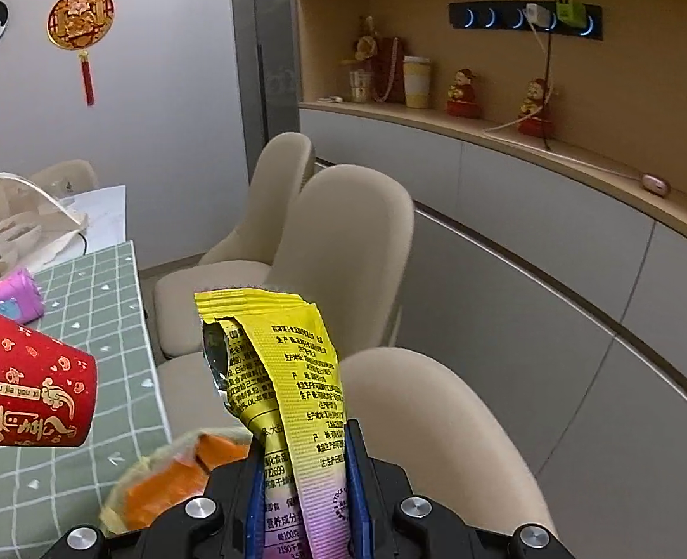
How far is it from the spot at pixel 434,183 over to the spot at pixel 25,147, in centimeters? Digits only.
206.4
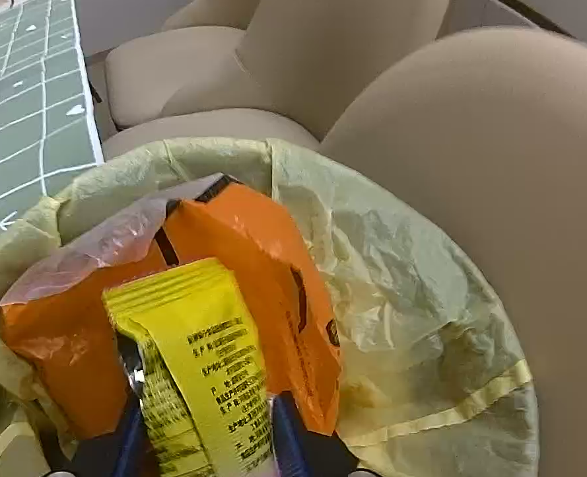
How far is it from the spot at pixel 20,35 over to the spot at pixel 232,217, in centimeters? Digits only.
47.2
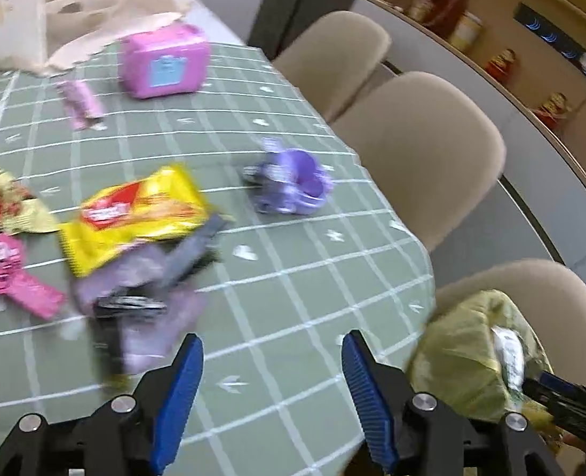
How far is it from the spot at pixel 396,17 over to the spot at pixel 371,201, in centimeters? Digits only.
101.9
